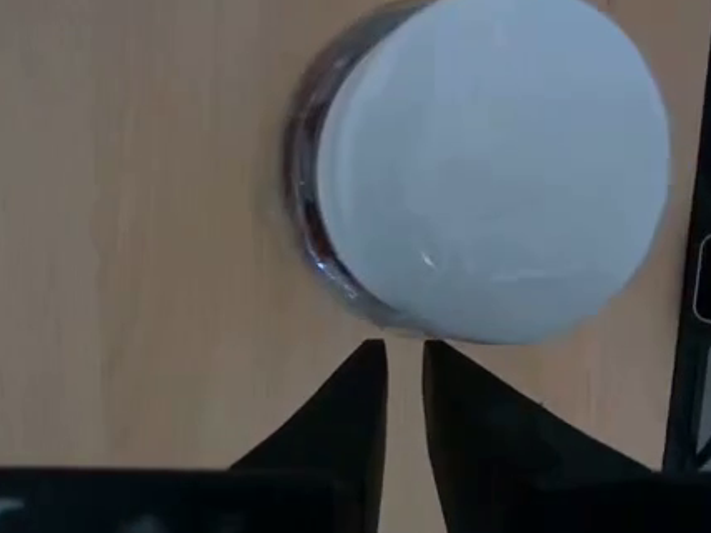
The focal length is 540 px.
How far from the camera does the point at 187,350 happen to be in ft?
0.614

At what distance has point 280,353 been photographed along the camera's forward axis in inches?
7.64

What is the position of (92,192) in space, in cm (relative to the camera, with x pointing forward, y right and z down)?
(17.3, -8.4, -2.4)

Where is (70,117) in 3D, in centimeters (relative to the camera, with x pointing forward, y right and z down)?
(16.9, -8.9, -4.6)

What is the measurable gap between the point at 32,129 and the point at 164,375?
0.089 meters

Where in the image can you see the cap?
(495, 164)

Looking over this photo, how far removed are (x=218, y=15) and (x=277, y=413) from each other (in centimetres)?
13.7

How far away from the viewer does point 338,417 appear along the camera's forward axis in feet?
0.233

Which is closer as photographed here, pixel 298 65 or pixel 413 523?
pixel 298 65

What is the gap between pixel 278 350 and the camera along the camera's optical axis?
19.4cm

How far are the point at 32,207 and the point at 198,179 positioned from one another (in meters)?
0.052

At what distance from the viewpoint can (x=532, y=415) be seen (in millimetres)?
73

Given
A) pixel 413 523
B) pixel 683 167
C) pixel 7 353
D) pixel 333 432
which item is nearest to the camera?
pixel 333 432

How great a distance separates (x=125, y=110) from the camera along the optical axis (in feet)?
0.563

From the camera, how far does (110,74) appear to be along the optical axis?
169 millimetres

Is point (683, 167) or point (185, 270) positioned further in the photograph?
point (683, 167)

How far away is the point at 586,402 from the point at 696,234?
10.0 centimetres

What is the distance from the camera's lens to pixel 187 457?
0.193 metres
